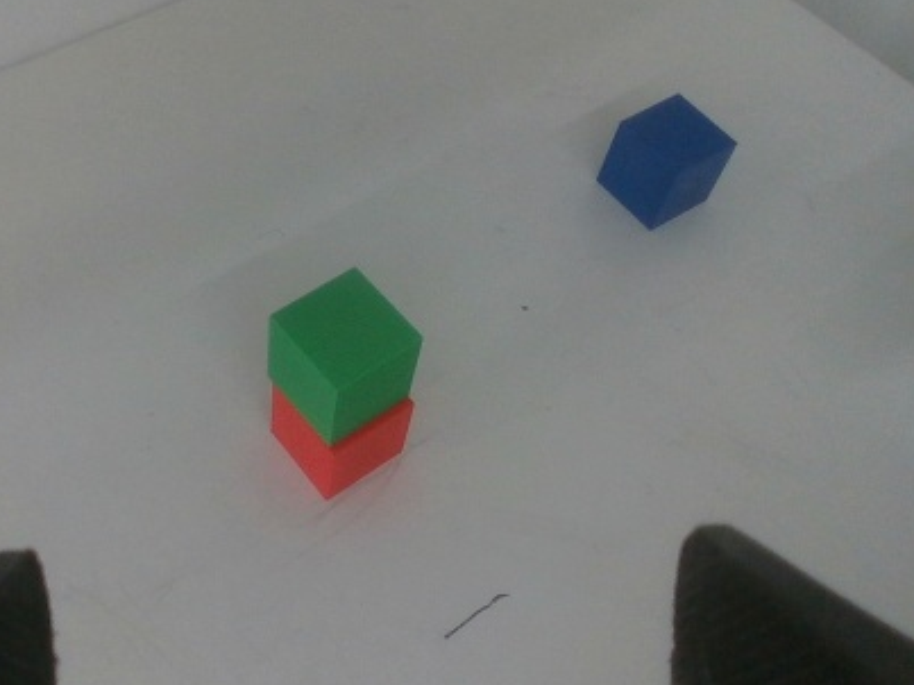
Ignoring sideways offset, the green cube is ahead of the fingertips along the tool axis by 0.32 m.
